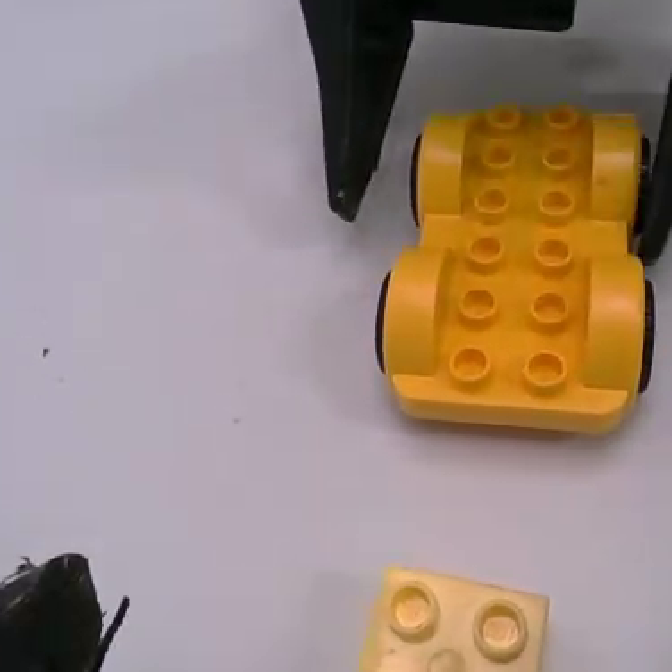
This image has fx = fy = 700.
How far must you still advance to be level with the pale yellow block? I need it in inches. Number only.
0.6
